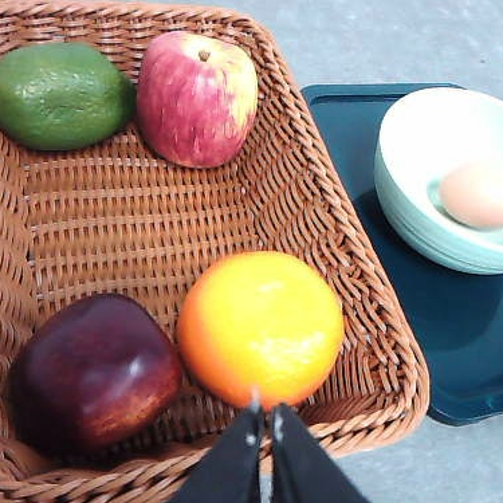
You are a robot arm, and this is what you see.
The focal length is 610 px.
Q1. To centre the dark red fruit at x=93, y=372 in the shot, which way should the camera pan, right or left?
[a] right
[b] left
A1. [b] left

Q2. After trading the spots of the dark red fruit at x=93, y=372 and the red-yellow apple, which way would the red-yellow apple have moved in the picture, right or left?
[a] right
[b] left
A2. [b] left

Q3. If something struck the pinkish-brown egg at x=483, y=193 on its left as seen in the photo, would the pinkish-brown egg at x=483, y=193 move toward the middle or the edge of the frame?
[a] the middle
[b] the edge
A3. [b] the edge

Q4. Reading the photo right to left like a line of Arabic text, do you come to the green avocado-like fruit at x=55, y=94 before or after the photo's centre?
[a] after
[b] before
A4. [a] after

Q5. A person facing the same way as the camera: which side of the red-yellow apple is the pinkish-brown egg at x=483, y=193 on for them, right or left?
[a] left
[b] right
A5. [b] right

